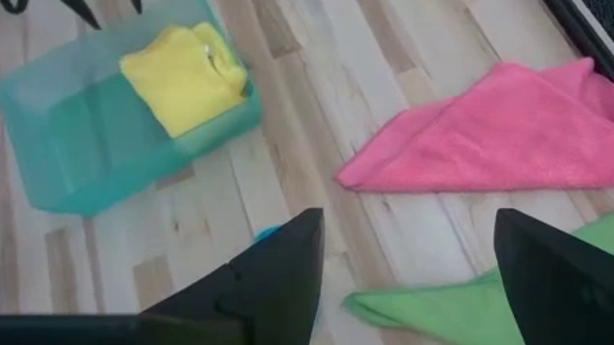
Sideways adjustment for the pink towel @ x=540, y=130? Just about 185 millimetres to the right.
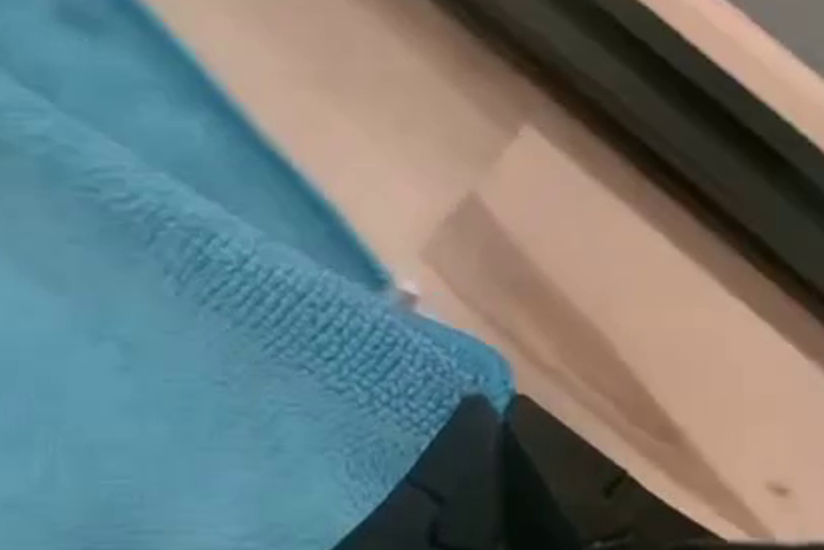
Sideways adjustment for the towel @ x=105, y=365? Just about 78 millimetres to the left.
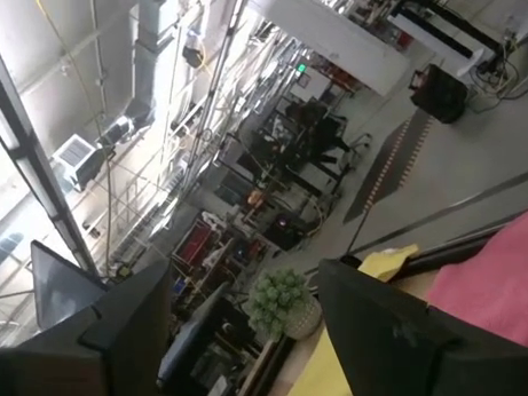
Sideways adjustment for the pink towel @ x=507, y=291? Just about 268 millimetres to the right.
